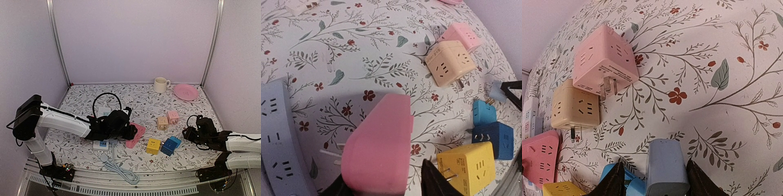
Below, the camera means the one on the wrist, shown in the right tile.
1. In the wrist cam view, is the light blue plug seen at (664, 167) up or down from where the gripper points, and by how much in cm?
up: 1.1
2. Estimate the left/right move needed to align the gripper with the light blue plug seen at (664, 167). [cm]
right: 0.6
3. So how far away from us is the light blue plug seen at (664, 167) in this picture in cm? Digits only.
8.3
